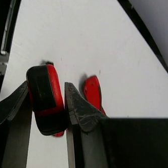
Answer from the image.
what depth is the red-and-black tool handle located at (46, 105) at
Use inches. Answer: 4.7 in
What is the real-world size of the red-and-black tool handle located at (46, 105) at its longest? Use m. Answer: 0.045 m
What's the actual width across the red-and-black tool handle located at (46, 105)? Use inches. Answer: 0.7 in
